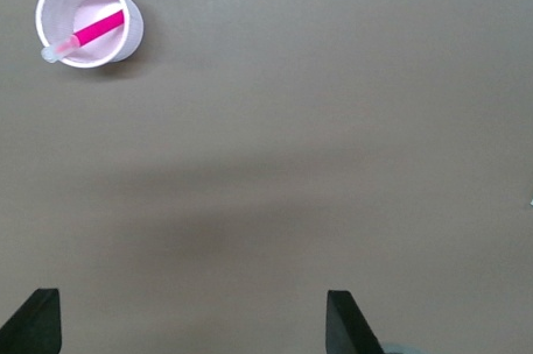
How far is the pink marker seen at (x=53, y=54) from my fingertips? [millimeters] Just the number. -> 322
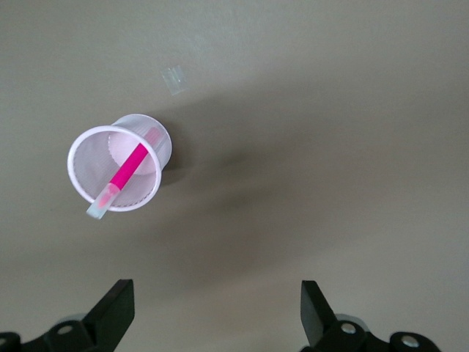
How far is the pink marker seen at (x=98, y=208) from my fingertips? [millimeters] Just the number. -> 176
